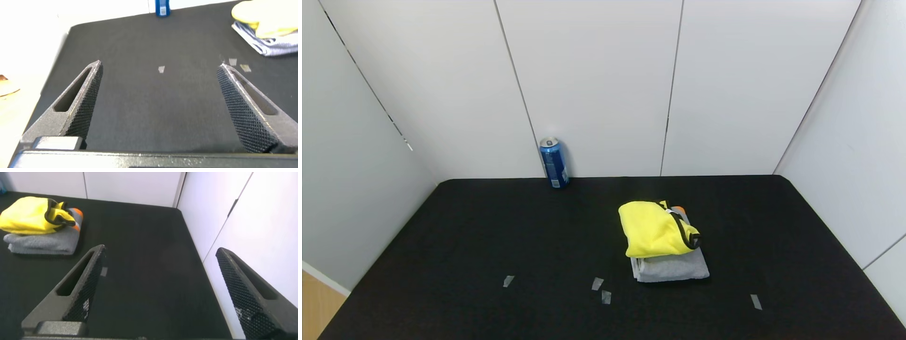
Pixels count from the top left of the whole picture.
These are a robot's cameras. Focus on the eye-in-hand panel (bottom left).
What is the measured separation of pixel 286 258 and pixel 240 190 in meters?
0.20

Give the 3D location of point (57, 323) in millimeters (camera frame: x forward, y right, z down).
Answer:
(63, -38, 28)

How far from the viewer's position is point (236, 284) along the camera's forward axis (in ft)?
0.31

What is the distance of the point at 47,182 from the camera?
0.66 meters

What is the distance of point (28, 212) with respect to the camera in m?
0.42

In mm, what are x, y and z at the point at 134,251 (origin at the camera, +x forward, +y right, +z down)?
(529, -48, -22)

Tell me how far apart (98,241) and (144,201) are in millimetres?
348

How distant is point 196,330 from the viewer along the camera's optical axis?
0.34 metres

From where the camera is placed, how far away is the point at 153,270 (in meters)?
0.47

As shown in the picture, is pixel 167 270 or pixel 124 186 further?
pixel 124 186

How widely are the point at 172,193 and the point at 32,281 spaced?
0.67 metres

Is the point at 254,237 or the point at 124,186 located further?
the point at 124,186

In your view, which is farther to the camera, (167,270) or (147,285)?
(167,270)

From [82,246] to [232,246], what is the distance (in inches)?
18.00

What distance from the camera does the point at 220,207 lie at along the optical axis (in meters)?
0.43

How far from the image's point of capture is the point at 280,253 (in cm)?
26.3

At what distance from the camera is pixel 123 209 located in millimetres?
738

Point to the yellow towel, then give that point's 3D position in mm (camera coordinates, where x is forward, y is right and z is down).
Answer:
(32, 215), at (418, -324, -119)
